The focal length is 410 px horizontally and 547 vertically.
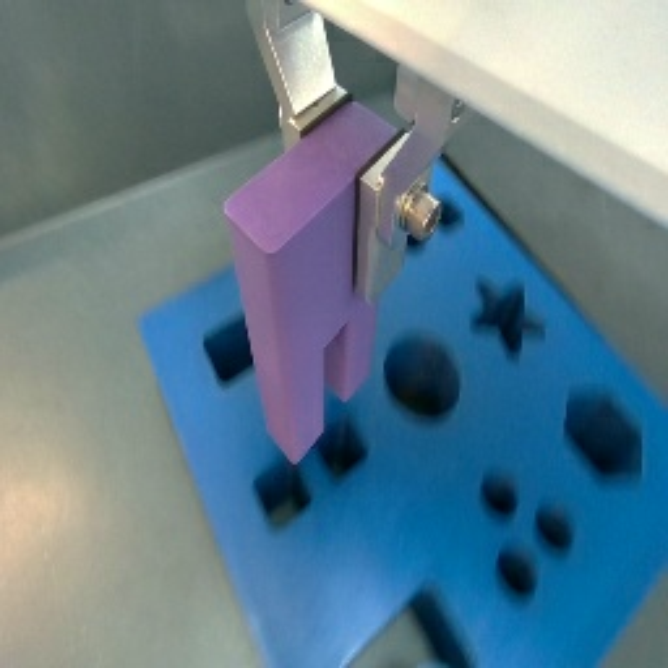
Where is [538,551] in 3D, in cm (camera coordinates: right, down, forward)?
(9.8, 7.6, 18.7)

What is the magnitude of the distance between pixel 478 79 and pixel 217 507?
16.9 cm

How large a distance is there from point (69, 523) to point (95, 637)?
0.051m

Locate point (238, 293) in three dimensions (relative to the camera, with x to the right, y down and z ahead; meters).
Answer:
(-0.053, -0.018, 0.245)

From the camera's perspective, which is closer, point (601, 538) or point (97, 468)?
point (601, 538)

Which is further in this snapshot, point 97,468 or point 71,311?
point 71,311

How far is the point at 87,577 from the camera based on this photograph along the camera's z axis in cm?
21.7

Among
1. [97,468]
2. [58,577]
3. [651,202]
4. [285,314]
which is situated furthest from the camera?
[97,468]

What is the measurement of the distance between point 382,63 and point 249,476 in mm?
354

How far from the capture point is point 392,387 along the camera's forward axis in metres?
0.259

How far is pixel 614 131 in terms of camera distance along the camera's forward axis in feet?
0.197

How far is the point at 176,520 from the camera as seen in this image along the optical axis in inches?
9.20

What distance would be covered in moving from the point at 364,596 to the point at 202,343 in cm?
13.0

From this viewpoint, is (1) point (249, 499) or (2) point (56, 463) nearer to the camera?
(1) point (249, 499)

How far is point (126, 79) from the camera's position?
311 mm

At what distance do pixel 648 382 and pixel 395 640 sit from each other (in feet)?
0.733

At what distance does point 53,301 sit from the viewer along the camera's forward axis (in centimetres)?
29.8

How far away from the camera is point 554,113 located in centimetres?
6.4

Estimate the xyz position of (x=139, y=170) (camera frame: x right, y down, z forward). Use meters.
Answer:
(-0.161, -0.105, 0.349)

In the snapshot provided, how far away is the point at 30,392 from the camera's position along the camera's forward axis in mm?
264

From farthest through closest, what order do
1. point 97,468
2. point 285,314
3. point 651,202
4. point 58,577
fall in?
1. point 97,468
2. point 58,577
3. point 285,314
4. point 651,202

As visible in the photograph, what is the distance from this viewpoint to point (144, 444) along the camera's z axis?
25.3cm

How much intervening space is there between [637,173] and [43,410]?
30.8 centimetres
